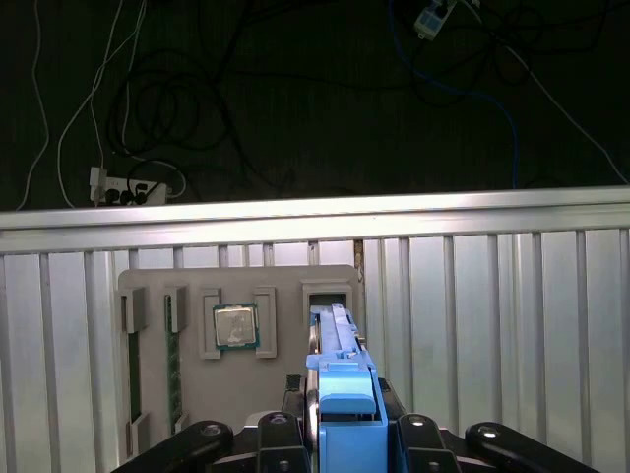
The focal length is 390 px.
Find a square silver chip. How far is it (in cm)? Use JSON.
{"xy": [234, 320], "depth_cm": 32.4}
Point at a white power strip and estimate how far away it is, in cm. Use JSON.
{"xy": [101, 182], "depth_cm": 114.8}
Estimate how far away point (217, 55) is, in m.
1.170
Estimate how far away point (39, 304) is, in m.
0.343
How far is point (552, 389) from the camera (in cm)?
34.9
